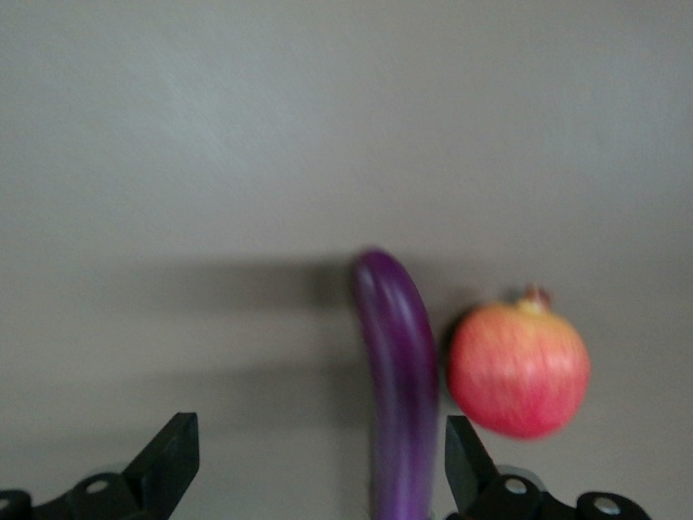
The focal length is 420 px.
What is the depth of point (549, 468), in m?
0.317
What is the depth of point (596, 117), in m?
0.273
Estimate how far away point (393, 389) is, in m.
0.245
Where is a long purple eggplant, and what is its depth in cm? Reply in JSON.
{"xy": [395, 327], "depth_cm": 23.7}
